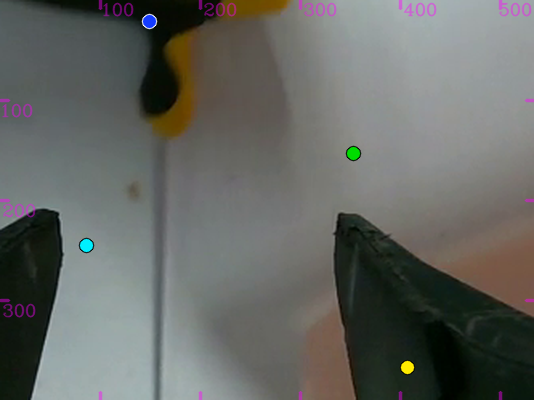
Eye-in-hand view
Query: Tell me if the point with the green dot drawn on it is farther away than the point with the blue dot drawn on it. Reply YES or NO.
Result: YES.
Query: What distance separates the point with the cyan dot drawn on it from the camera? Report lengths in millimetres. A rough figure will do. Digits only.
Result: 202
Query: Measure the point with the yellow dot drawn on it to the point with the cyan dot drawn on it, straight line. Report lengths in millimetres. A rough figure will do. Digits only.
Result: 135
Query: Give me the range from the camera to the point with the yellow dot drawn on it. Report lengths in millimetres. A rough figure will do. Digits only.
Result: 91
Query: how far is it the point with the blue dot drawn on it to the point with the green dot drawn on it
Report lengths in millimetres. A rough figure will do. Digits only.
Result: 74
